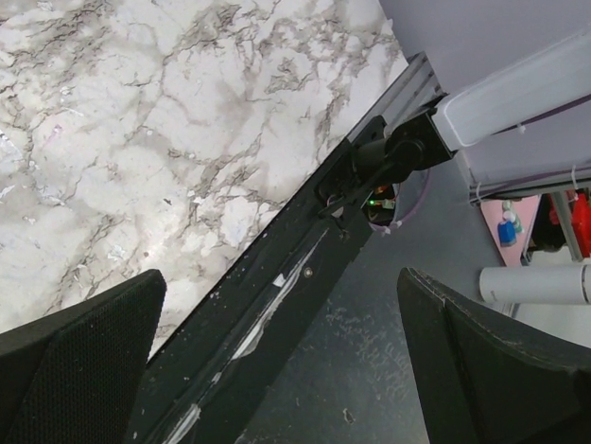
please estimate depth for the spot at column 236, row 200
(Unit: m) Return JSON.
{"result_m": 0.440}
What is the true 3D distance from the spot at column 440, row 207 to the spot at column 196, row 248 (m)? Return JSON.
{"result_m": 0.494}
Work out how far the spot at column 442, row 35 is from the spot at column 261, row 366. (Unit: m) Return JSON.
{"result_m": 0.622}
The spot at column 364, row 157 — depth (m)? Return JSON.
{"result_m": 0.550}
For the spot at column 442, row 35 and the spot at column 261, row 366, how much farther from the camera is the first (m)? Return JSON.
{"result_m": 0.273}
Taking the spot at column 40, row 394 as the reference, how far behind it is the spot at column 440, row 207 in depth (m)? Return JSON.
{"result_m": 0.659}
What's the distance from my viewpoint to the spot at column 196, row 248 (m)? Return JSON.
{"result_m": 0.401}
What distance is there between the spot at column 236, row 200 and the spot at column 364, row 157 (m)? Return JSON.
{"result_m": 0.200}
